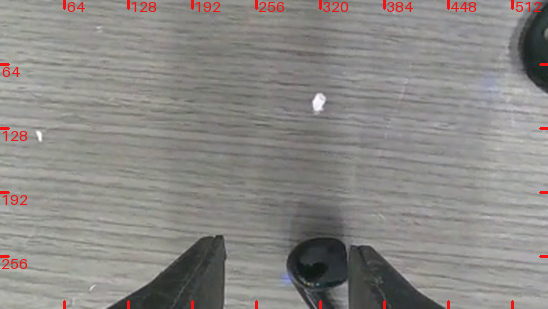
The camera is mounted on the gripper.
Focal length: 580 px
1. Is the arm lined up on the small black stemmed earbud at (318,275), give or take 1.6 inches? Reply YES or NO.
YES
